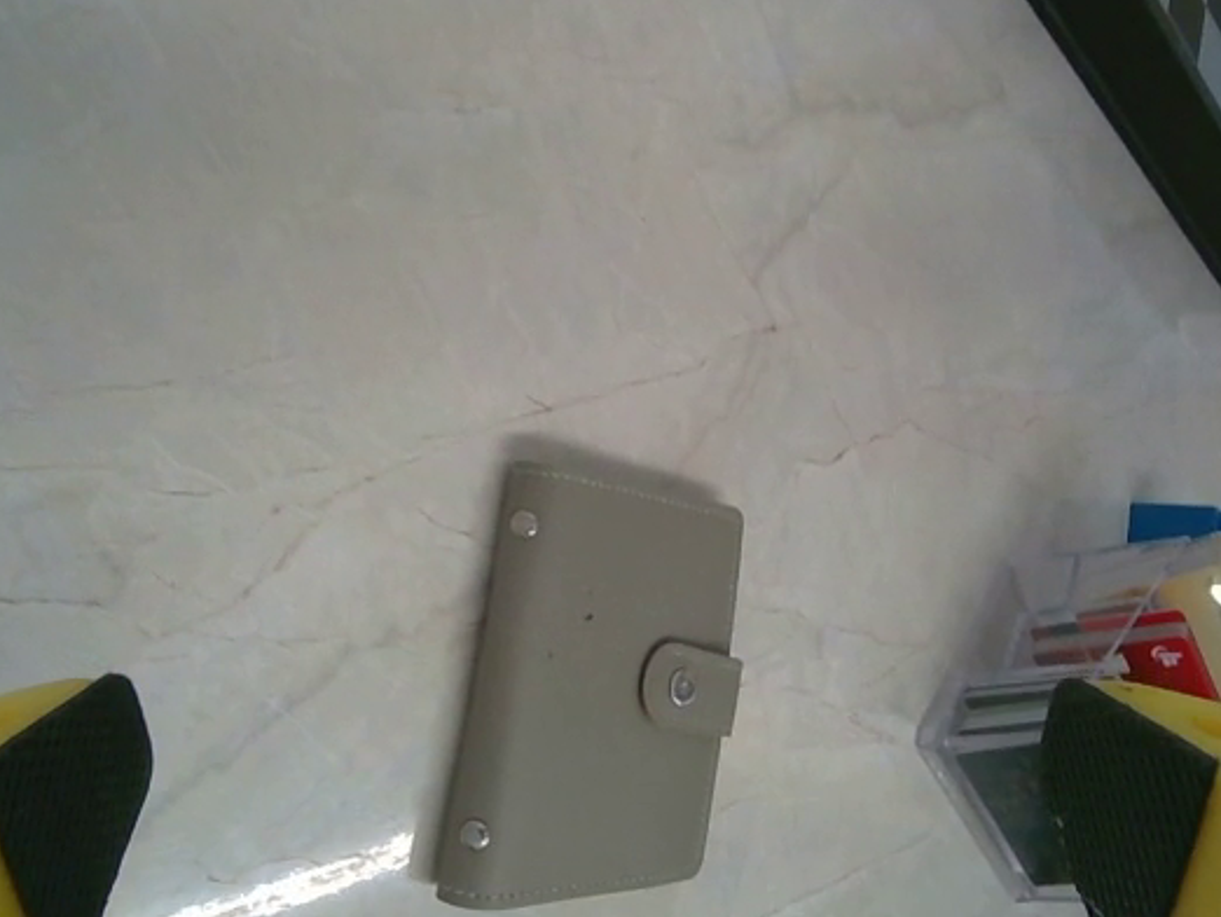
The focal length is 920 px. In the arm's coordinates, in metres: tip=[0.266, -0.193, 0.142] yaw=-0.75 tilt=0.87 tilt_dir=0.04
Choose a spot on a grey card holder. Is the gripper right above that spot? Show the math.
Grey card holder: pixel (606, 672)
Spot straight below the gripper: (200, 614)
Error right in the picture ~ 0.096 m
Error up in the picture ~ -0.021 m
Picture right, in the arm's axes = (cos(yaw), sin(yaw)) = (cos(-0.75), sin(-0.75)) = (0.732, -0.682)
Picture up, in the arm's axes = (-sin(yaw), cos(yaw)) = (0.682, 0.732)
Move = error right * picture right + error up * picture up = 0.096 * (0.732, -0.682) + (-0.021) * (0.682, 0.732) = (0.056, -0.081) m
Goal = tip + move = (0.266, -0.193) + (0.056, -0.081) = (0.322, -0.274) m
Distance to move = sqrt(0.056**2 + (-0.081)**2) = 0.098 m
Lined up (within 0.02 m)? 0.098 >= 0.02, so no
